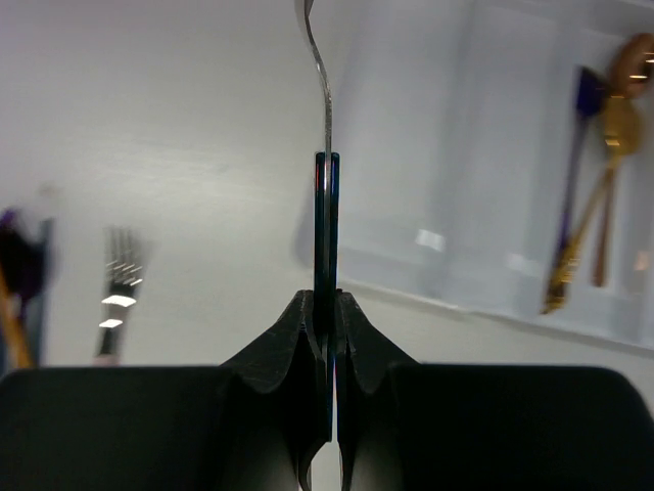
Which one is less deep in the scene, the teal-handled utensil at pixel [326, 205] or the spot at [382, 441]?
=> the spot at [382, 441]
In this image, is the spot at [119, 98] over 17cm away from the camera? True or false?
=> true
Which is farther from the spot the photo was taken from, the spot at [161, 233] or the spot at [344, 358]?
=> the spot at [161, 233]
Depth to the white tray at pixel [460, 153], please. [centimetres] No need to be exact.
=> around 33cm
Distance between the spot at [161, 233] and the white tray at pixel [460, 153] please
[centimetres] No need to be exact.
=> around 25cm
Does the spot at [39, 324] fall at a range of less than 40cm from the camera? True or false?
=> true
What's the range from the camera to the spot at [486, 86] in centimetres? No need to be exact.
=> around 34cm
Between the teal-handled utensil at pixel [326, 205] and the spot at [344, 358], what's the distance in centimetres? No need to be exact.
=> around 6cm
